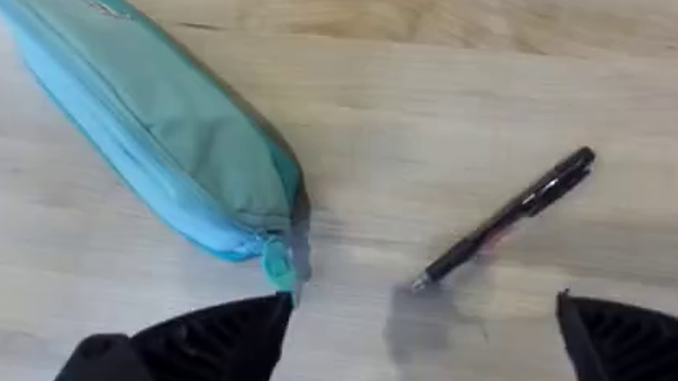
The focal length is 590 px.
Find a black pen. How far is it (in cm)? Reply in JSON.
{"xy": [510, 216], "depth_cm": 37.2}
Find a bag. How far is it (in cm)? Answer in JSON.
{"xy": [153, 117], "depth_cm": 31.8}
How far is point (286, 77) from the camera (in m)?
0.400
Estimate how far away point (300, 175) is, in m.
0.396
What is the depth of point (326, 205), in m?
0.395
